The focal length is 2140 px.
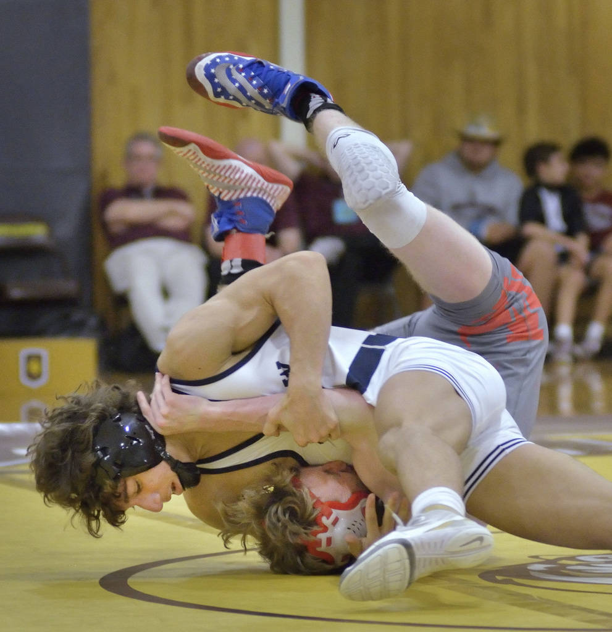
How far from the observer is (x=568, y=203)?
582 inches

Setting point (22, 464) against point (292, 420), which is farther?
point (22, 464)

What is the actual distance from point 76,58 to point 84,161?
70cm

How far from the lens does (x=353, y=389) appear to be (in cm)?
453

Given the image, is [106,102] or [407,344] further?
[106,102]

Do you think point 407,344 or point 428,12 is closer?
point 407,344

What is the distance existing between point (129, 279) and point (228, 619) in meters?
10.2

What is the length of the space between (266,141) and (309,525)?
11.2 m

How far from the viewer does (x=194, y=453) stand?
15.0 feet

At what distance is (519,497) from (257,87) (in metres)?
1.59

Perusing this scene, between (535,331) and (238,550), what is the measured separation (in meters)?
0.88

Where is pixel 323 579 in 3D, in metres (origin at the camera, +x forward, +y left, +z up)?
(4.30, -0.03, -0.53)

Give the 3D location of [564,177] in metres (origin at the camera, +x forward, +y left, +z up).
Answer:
(15.28, -1.85, 0.99)

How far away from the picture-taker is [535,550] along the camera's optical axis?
4859 millimetres

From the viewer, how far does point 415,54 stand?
1612 centimetres

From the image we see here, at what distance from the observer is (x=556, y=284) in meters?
15.1

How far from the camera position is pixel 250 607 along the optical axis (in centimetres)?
374

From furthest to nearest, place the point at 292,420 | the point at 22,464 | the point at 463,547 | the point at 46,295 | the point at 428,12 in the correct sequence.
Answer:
1. the point at 428,12
2. the point at 46,295
3. the point at 22,464
4. the point at 292,420
5. the point at 463,547

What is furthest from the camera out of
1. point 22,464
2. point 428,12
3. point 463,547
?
point 428,12

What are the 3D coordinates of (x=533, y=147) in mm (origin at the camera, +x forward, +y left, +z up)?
(15102, -1606, 1190)

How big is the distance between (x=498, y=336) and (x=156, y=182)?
9680mm

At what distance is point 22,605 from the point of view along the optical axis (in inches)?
151

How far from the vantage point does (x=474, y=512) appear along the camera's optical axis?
15.2 feet
